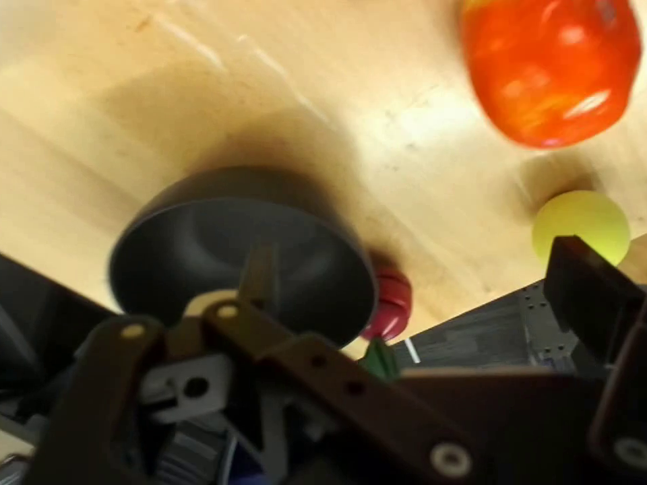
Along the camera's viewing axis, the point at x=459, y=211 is 35.7 cm out.
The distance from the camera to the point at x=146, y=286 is 33.2 cm.
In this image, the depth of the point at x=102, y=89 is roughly 28.7 cm.
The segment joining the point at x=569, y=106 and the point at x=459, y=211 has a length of 14.0 cm.
